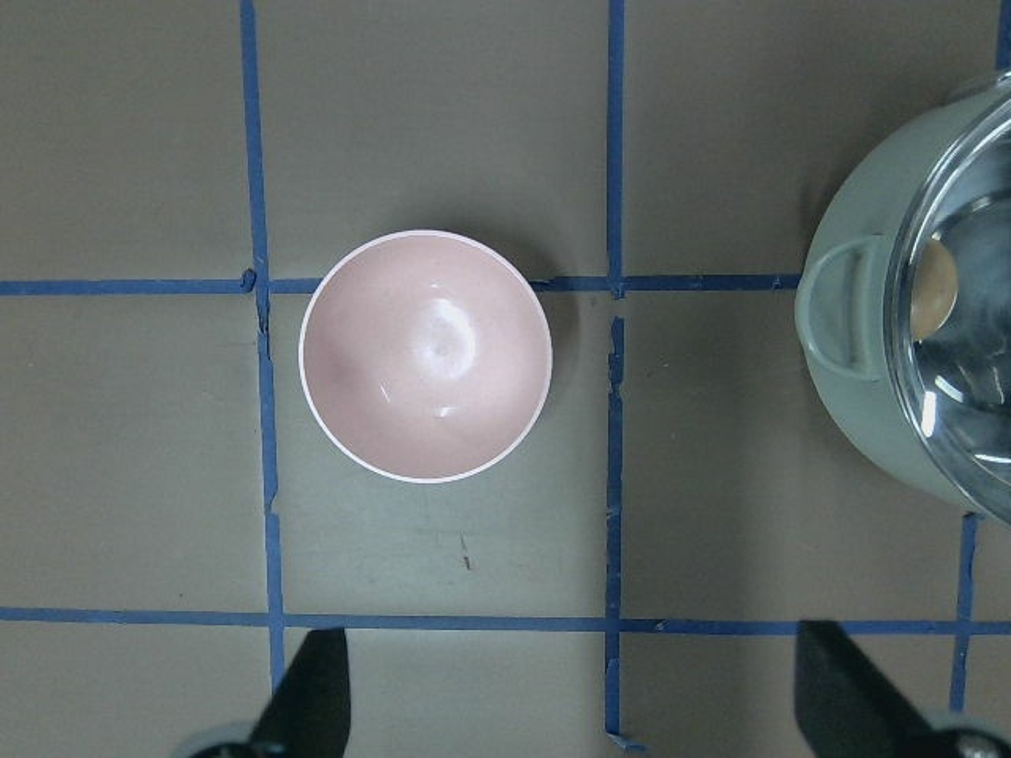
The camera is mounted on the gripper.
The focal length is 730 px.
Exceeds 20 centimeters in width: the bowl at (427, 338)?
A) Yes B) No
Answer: B
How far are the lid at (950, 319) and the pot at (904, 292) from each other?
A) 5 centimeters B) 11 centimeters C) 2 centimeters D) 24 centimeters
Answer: B
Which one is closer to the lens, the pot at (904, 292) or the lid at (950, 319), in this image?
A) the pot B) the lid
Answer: A
